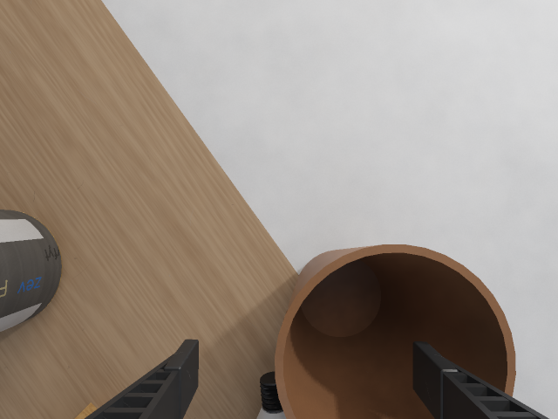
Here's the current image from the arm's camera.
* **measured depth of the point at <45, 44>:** 9 inches.
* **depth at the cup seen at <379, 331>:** 8 inches.
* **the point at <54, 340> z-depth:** 9 inches.
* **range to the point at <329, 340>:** 8 inches.
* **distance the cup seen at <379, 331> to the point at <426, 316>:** 2 inches.
